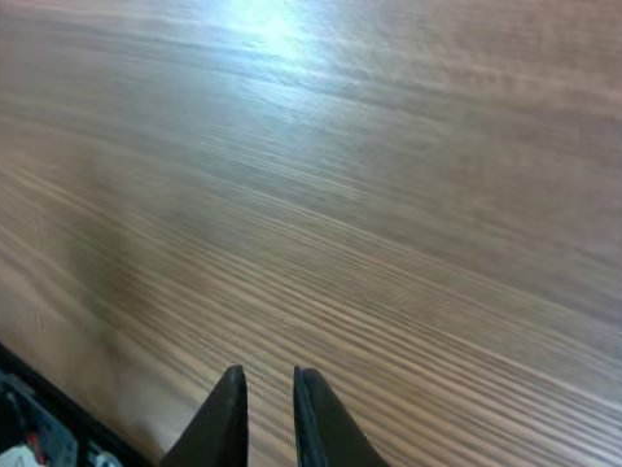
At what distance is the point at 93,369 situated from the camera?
1.251 ft

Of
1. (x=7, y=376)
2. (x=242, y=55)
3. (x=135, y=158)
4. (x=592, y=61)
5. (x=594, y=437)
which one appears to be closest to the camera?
(x=592, y=61)

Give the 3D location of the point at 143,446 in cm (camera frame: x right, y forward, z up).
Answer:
(-15.2, 37.0, -19.4)

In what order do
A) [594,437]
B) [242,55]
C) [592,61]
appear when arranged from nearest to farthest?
[592,61], [594,437], [242,55]

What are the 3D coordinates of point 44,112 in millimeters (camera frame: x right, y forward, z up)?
(-228, 341, 104)

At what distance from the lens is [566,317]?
0.201 metres

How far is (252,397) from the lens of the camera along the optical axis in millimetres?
298

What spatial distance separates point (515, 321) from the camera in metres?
0.211

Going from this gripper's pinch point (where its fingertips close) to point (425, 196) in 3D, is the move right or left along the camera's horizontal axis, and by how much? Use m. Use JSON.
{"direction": "right", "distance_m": 0.065}

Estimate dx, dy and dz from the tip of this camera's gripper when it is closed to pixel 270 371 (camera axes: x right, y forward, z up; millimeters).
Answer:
(-21, 191, -60)

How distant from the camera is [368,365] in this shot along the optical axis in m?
0.251

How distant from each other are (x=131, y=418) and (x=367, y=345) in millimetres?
252

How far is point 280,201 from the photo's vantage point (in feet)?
0.839

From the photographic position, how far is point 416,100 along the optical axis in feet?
0.691

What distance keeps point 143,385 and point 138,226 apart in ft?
0.466

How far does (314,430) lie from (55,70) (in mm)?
371

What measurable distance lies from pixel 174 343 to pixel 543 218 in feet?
0.866

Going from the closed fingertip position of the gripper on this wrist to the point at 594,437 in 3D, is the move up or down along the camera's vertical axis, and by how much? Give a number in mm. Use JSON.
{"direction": "down", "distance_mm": 61}

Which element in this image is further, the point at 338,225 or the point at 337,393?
the point at 337,393

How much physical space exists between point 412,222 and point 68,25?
299 millimetres

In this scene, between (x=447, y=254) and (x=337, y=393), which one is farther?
(x=337, y=393)

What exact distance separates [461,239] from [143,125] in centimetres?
22.6

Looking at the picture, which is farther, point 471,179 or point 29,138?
point 29,138

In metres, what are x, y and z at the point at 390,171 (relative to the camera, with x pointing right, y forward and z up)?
(0.041, 0.223, 0.032)

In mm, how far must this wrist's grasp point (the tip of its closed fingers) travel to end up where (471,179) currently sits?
153

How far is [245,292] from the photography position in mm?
281

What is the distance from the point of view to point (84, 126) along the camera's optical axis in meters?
0.322
